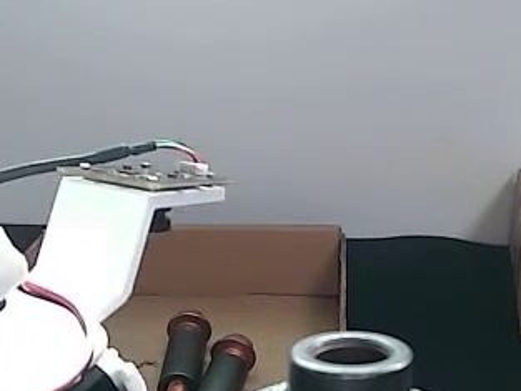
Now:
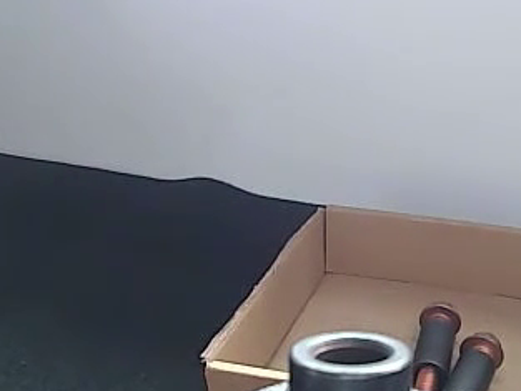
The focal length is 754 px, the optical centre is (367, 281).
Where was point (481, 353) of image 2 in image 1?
[232, 356]
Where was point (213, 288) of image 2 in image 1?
out of view
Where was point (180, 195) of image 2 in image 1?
out of view
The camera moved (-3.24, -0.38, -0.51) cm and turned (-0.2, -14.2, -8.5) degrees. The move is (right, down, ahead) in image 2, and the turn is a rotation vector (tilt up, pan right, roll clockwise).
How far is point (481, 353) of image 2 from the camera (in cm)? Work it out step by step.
Match in image 1: (232, 356)
Lens distortion: small
Corrected for the turn = (232, 356) rotated by (0.2, 14.2, 8.5) degrees = (410, 346)
Parallax in x = 410 - 481 = -71 px
Pixels from centre = 410 - 367 = 43 px
Depth = (focal length * move right - pixels from centre * move ahead) / parallax = (754 * (-3.24) - 43 * (-0.51)) / (-71) = (-2442.96 - (-21.93)) / (-71) = -2421.03 / (-71) = 34.1 cm
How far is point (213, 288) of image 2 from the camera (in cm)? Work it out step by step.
Match in image 1: out of view, so can't triangulate
Estimated depth ≈ 42.7 cm
